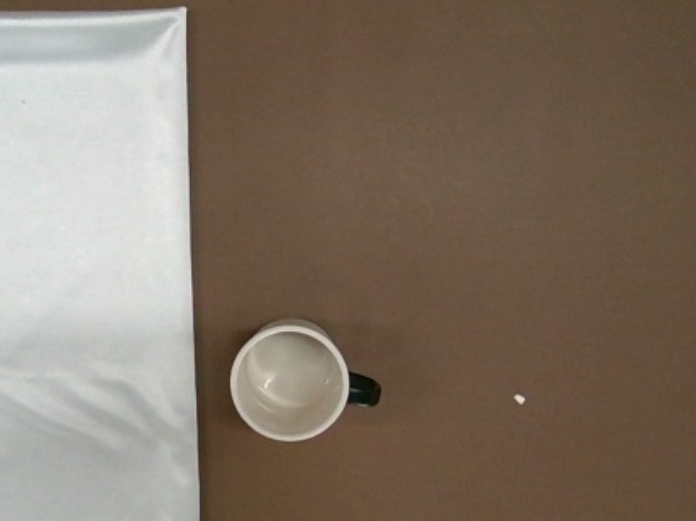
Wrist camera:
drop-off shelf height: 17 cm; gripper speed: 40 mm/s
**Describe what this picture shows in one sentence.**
An empty white mug with a dark handle sits on a brown surface, with a shiny pale cloth to its left and a tiny white fragment to its right.

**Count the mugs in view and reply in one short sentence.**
There is one mug.

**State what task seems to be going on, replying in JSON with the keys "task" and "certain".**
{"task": "unclear; no action is visible, possibly a tabletop task involving the mug or the cloth", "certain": false}

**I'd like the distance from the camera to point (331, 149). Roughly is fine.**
598 millimetres

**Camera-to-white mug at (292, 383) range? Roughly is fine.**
602 millimetres

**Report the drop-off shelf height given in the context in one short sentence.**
The drop-off shelf height is 17 cm.

